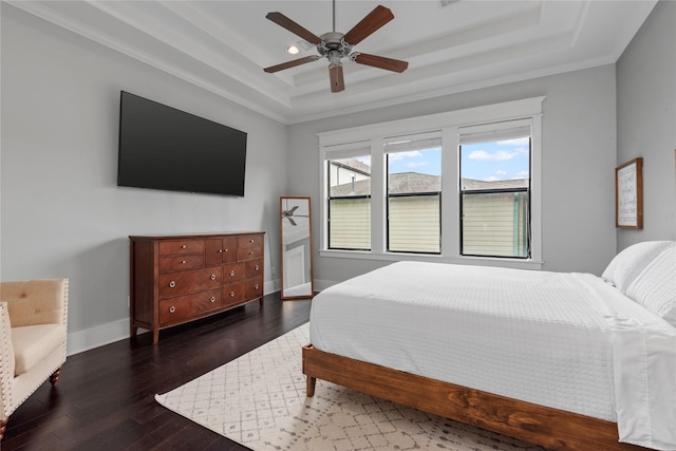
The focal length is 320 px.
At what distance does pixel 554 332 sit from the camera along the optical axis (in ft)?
4.57

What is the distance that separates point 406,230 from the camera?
4.59 meters

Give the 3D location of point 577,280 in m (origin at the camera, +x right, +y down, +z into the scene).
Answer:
(1.76, 0.40, 2.33)

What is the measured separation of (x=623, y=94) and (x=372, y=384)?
144 inches

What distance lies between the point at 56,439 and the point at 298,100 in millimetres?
4437

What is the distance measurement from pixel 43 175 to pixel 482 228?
4543 mm

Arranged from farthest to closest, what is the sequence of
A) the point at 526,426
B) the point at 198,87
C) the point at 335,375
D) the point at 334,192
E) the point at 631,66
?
the point at 334,192 > the point at 198,87 > the point at 631,66 > the point at 335,375 > the point at 526,426

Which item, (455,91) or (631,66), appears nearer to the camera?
(631,66)

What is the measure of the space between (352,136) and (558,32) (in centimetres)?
266

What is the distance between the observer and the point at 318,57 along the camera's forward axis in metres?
2.62

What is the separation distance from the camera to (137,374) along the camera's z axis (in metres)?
2.40

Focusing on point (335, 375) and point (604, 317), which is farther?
point (335, 375)

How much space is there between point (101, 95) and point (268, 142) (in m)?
2.35

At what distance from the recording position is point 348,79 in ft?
14.0

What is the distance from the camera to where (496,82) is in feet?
12.6

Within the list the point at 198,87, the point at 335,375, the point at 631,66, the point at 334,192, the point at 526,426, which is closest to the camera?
the point at 526,426

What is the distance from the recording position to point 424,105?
4344mm

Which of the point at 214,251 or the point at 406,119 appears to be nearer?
the point at 214,251

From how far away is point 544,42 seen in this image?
3271 millimetres

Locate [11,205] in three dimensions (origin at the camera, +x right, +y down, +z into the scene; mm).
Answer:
(-2512, -154, 2432)

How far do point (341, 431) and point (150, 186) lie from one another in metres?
2.98

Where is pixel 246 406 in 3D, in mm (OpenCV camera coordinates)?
(-573, 1133, 1984)

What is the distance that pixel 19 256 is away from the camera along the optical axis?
8.11 feet
